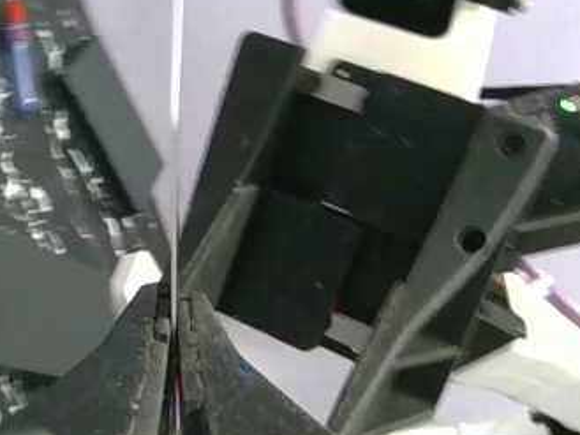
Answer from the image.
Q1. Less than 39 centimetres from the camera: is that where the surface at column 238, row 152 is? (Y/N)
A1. Y

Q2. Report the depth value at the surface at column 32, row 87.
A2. About 0.640 metres from the camera.

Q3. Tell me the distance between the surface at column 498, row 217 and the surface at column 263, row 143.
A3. 0.074 metres

